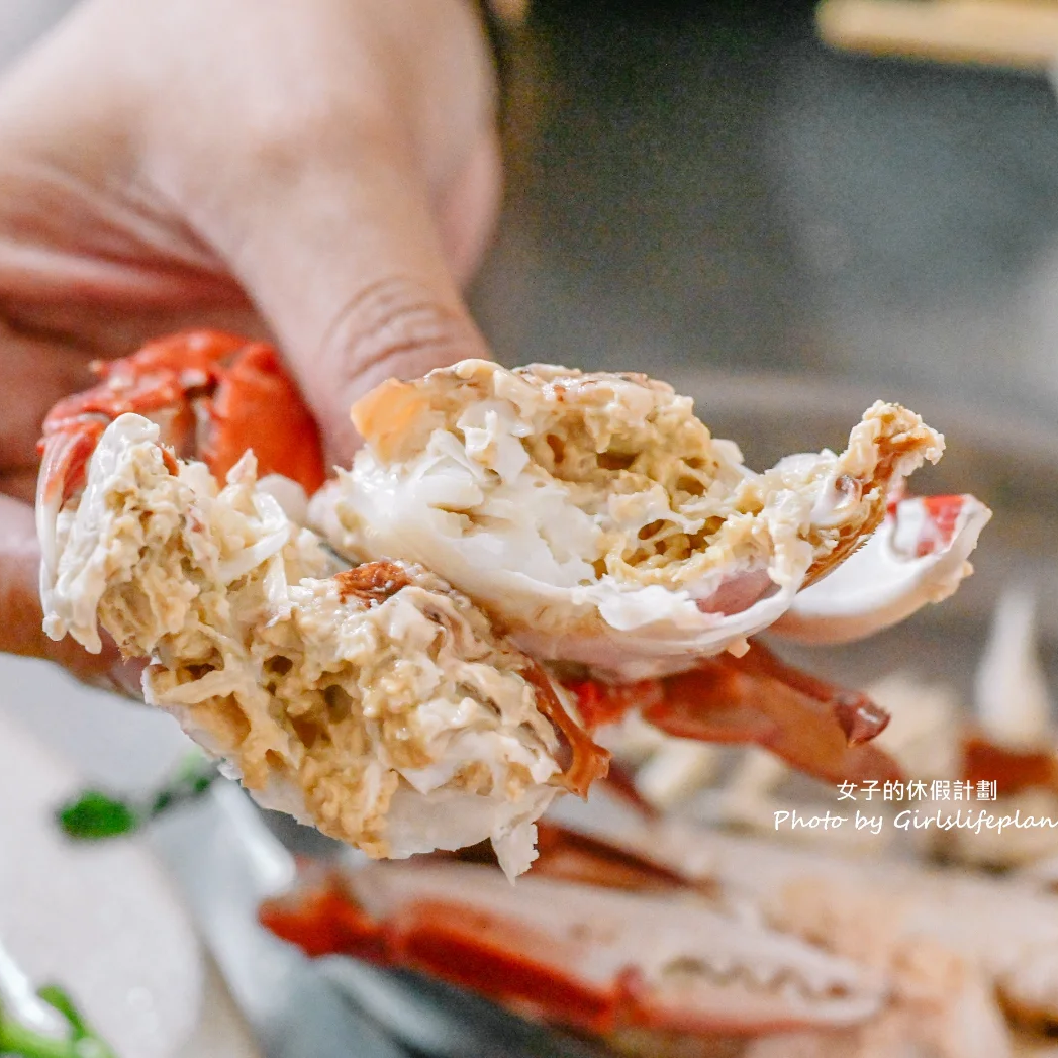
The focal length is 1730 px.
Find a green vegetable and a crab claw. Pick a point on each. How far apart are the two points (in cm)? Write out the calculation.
Green vegetable: pixel (131, 813), depth ≈ 24.8 cm
Crab claw: pixel (575, 950), depth ≈ 22.7 cm
Difference in the image plane ≈ 6.3 cm
Depth difference = 24.8 − 22.7 = 2.1 cm
Distance = √(difference in the image plane² + depth difference²) = √(6.3² + 2.1²) = 6.6 cm
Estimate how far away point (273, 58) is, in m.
0.20
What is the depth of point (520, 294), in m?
0.34
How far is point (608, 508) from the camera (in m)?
0.15
